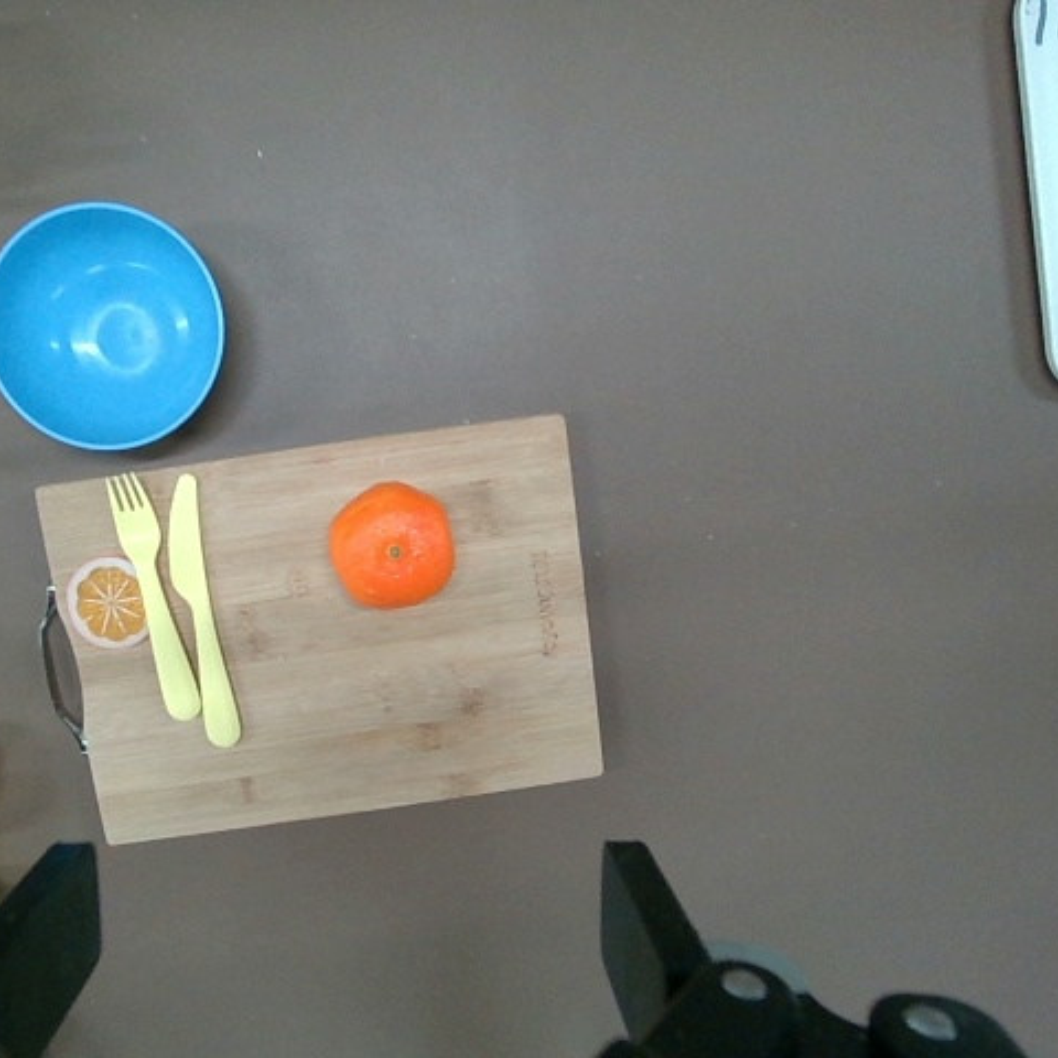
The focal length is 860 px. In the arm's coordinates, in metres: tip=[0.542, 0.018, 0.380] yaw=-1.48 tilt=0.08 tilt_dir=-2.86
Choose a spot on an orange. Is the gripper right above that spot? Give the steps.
Orange: pixel (391, 538)
Going straight down, the gripper lands at: (378, 556)
Gap right in the picture ~ 0.007 m
Gap up in the picture ~ 0.010 m
Picture right, in the arm's axes = (cos(yaw), sin(yaw)) = (cos(-1.48), sin(-1.48)) = (0.091, -0.996)
Picture up, in the arm's axes = (-sin(yaw), cos(yaw)) = (0.996, 0.091)
Move = gap right * picture right + gap up * picture up = 0.007 * (0.091, -0.996) + 0.010 * (0.996, 0.091) = (0.011, -0.006) m
Target = tip + move = (0.542, 0.018) + (0.011, -0.006) = (0.553, 0.012) m
Distance to move = sqrt(0.011**2 + (-0.006)**2) = 0.013 m
Lined up (within 0.02 m)? 0.013 < 0.02, so yes
